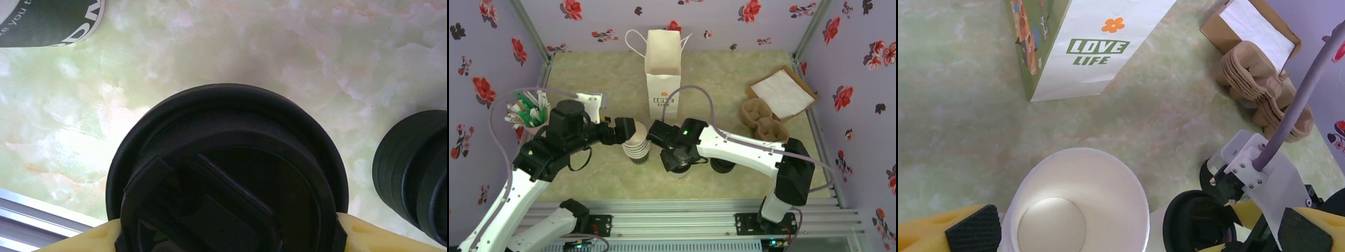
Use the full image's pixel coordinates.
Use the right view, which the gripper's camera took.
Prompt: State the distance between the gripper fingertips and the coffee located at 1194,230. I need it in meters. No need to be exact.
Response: 0.22 m

